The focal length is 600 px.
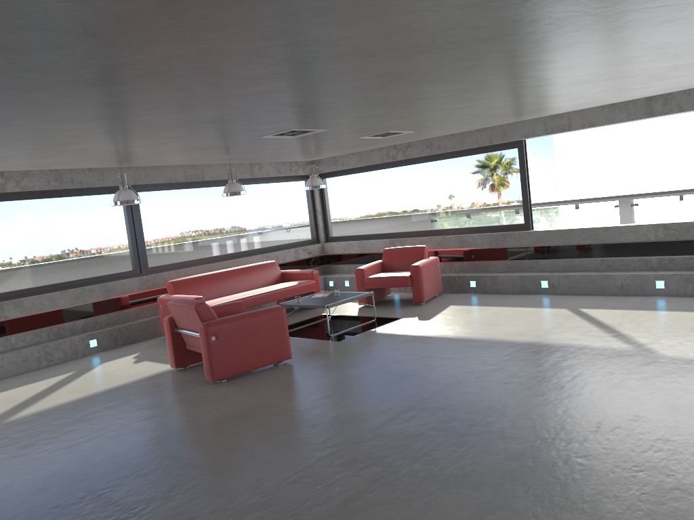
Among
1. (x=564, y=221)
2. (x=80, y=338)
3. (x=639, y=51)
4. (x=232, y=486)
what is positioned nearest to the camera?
(x=232, y=486)

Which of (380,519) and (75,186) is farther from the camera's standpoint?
(75,186)

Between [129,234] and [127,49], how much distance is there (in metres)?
7.28

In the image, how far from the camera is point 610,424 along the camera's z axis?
4238 millimetres

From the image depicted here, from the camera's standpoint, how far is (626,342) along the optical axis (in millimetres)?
6236

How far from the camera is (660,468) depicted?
354 cm

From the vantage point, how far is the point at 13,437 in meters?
5.49

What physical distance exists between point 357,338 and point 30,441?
3902 millimetres

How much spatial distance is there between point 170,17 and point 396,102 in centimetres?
330

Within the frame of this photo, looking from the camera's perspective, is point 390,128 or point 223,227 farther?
point 223,227

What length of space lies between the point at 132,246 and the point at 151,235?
0.42 meters

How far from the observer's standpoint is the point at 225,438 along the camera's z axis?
15.9 feet

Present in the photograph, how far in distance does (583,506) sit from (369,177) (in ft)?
30.9

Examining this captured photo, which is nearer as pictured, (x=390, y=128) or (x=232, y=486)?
(x=232, y=486)

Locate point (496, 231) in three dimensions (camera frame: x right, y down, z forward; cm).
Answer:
(258, -50, 1037)

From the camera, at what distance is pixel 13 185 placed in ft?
27.5

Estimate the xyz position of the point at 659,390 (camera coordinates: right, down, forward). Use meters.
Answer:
(2.49, 1.04, 4.78)

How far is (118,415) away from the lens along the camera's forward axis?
5.77 meters

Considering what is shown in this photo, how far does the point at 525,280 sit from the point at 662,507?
6.66 metres

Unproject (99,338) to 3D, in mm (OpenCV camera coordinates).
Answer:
(-3671, 1163, 8932)

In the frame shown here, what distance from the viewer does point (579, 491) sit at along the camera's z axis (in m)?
3.39

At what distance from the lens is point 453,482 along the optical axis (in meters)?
3.67

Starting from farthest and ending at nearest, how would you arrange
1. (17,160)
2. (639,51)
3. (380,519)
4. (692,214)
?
(692,214) → (17,160) → (639,51) → (380,519)
